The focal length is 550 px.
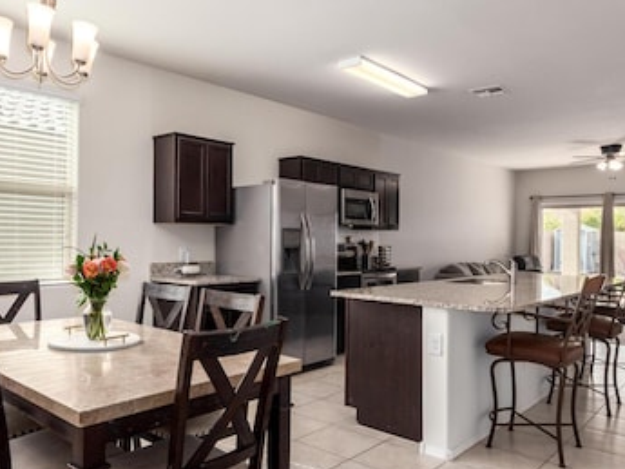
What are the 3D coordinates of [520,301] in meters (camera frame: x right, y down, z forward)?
(1.18, 0.39, 3.30)

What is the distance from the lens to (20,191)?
3847mm

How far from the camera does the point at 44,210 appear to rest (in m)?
4.00

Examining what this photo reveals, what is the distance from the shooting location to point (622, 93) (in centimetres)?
574

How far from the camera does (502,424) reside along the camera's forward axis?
356 centimetres

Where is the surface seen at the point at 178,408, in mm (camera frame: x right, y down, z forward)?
(-411, 528, 1621)

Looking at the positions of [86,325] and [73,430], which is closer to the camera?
[73,430]

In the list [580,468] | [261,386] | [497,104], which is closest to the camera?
[261,386]

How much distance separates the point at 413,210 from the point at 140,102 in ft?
16.4

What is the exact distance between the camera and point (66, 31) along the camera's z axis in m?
3.87

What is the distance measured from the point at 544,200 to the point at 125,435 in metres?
11.4

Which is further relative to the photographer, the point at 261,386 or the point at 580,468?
the point at 580,468

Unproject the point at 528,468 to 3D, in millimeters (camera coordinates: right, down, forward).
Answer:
(1162, 1283, 3135)

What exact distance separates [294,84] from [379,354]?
9.37 feet

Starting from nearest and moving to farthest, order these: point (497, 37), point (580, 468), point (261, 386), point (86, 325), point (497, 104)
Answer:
point (261, 386), point (86, 325), point (580, 468), point (497, 37), point (497, 104)

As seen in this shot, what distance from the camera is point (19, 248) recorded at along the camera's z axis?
3832 millimetres

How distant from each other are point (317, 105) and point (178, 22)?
2.65 metres

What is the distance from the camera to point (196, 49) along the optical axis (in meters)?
4.28

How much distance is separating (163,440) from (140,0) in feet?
8.69

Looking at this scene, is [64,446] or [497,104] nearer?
[64,446]

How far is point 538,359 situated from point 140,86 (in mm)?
3656

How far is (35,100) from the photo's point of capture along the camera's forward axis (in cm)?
393

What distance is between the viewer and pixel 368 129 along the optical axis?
7.49 m
